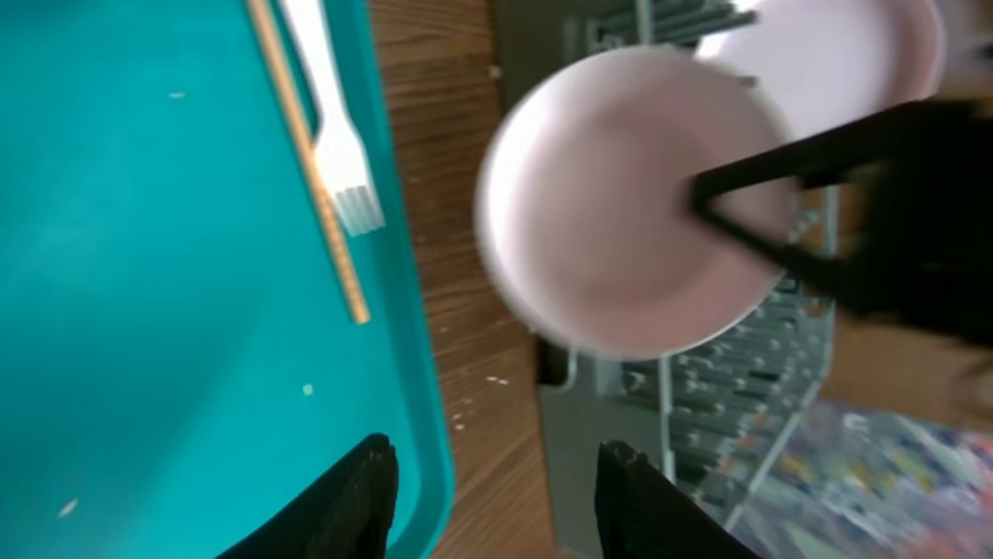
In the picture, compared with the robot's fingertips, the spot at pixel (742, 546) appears lower.
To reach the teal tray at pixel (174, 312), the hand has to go left.
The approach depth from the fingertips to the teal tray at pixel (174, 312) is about 10.9cm.
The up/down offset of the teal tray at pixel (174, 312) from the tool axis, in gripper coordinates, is 3.1cm down.
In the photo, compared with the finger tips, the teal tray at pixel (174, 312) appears higher.
